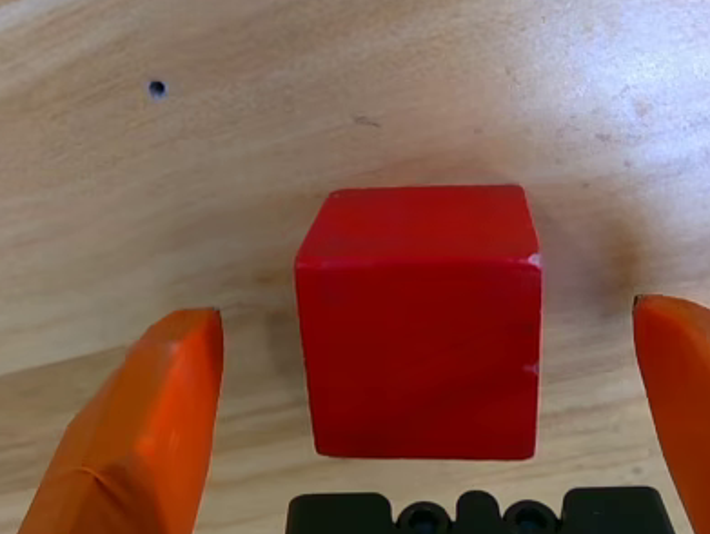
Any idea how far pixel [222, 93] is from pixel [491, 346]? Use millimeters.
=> 76mm or so.
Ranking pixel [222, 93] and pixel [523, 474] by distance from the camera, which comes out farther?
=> pixel [523, 474]
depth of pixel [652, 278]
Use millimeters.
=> Somewhere near 151mm.
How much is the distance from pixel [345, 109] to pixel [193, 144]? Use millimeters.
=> That's roughly 34mm.
